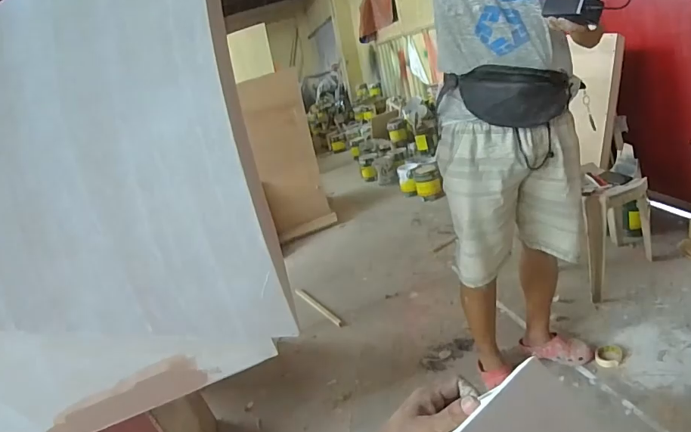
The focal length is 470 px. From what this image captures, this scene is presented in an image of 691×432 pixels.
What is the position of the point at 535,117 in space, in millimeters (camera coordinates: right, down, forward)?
(406, -227, 951)

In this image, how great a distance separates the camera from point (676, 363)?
3.602 feet

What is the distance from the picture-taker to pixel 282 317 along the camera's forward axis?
0.970m

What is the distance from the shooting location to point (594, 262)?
1575 millimetres

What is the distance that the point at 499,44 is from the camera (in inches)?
37.25

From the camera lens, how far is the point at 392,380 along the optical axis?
1.522 m

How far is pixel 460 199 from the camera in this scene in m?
1.058

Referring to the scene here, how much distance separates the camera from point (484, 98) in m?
0.948

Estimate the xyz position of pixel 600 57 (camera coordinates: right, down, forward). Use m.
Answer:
(1.145, -0.803, 1.892)

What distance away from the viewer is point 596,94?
1944 millimetres

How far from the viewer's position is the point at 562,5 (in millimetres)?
740
